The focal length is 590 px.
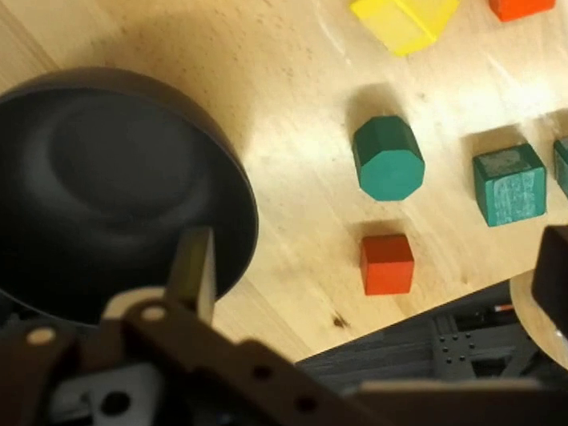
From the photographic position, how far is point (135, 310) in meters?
0.113

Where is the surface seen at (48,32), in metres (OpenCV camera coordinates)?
(-0.130, -0.100, 0.327)

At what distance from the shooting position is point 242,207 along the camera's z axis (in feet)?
1.120

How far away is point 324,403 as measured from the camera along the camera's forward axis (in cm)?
8.1

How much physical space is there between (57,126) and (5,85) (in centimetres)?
3.6

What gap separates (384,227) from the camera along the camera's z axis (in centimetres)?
41.6

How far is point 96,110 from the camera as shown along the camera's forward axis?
13.71 inches

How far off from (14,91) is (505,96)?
0.908 ft

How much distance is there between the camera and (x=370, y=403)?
9.0 cm

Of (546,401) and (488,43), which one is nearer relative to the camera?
(546,401)

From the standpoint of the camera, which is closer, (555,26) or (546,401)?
(546,401)

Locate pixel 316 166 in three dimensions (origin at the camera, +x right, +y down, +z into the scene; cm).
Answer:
(2.1, -3.1, 38.6)

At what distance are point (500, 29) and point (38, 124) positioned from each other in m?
0.274

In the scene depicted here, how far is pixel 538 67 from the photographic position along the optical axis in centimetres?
35.4

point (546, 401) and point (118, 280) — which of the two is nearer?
point (546, 401)

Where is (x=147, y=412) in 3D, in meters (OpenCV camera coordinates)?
(-0.027, 0.039, 0.115)

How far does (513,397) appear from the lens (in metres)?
0.092

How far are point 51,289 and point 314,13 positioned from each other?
227 mm

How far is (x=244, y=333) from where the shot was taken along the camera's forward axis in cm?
46.2

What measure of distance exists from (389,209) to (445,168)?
4.6 centimetres

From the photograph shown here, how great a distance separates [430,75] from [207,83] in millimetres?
133
